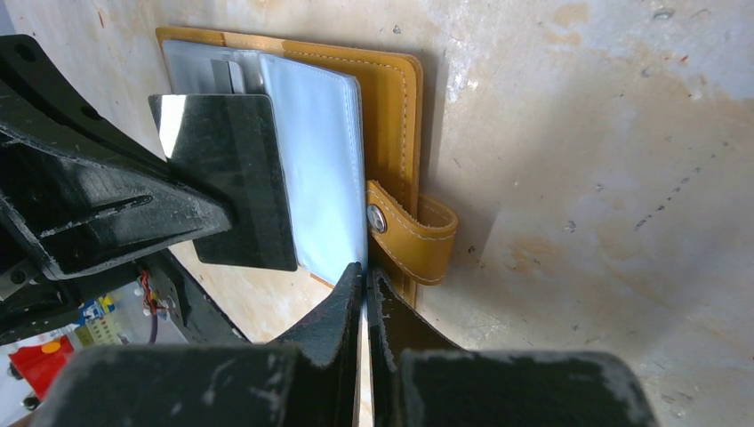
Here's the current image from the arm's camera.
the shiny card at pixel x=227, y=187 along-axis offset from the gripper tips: 4.1 cm.
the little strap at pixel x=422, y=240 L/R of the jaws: Right.
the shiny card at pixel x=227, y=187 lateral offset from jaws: 6.3 cm left.
